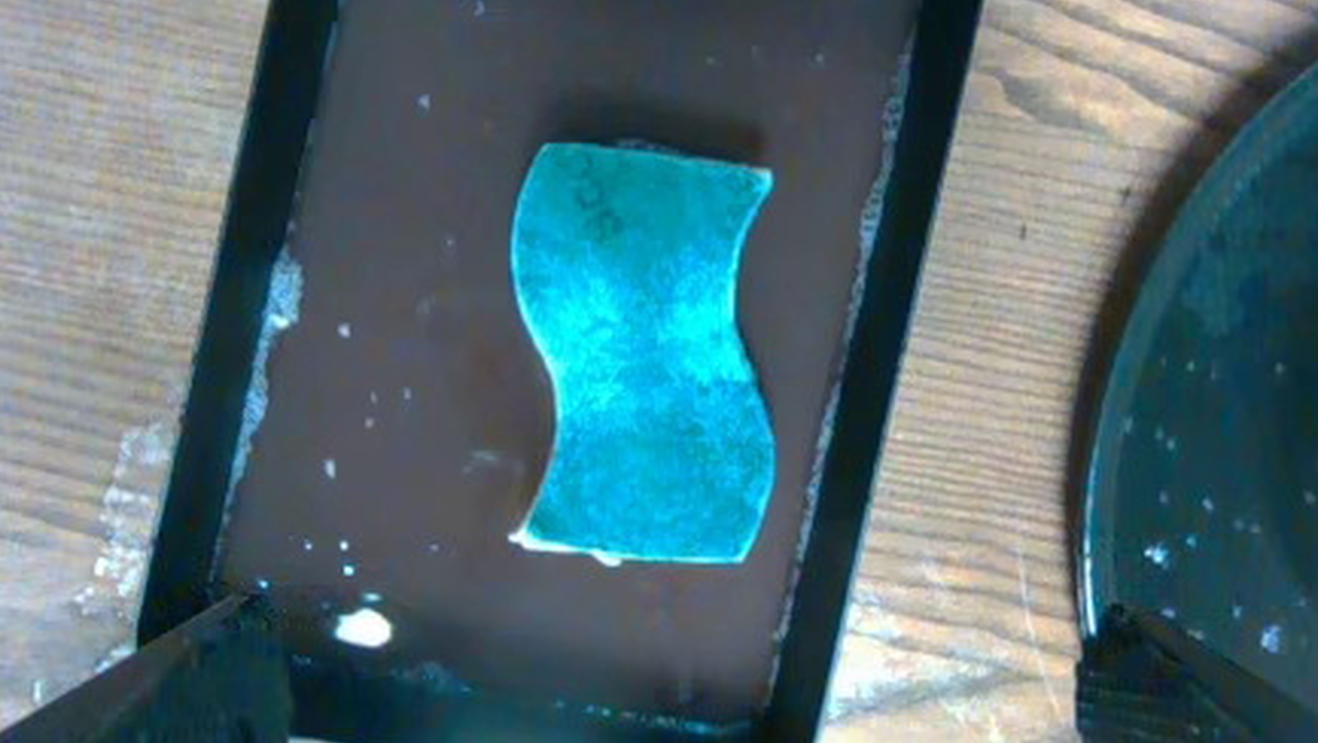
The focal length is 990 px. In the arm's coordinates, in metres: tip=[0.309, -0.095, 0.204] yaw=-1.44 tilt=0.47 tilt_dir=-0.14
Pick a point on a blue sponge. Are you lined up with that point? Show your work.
Blue sponge: at (643, 351)
Spot straight below the gripper: (587, 408)
Gap right in the image ≈ 0.015 m
Gap up in the image ≈ 0.018 m
Image right, in the arm's axes = (cos(yaw), sin(yaw)) = (cos(-1.44), sin(-1.44)) = (0.130, -0.991)
Image up, in the arm's axes = (-sin(yaw), cos(yaw)) = (0.991, 0.130)
Move = gap right × image right + gap up × image up = 0.015 × (0.130, -0.991) + 0.018 × (0.991, 0.130) = (0.020, -0.013) m
Target = tip + move = (0.309, -0.095) + (0.020, -0.013) = (0.329, -0.108) m
Length of the move = √(0.020² + (-0.013)²) = 0.024 m
Lined up (within 0.02 m)? 0.024 ≥ 0.02, so no
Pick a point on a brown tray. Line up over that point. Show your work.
Brown tray: at (436, 89)
Spot straight below the gripper: (587, 408)
Gap right in the image ≈ -0.047 m
Gap up in the image ≈ 0.096 m
Image right, in the arm's axes = (cos(yaw), sin(yaw)) = (cos(-1.44), sin(-1.44)) = (0.130, -0.991)
Image up, in the arm's axes = (-sin(yaw), cos(yaw)) = (0.991, 0.130)
Move = gap right × image right + gap up × image up = -0.047 × (0.130, -0.991) + 0.096 × (0.991, 0.130) = (0.089, 0.059) m
Target = tip + move = (0.309, -0.095) + (0.089, 0.059) = (0.398, -0.036) m
Length of the move = √(0.089² + 0.059²) = 0.107 m
Lined up to begin with (within 0.02 m)? 0.107 ≥ 0.02, so no
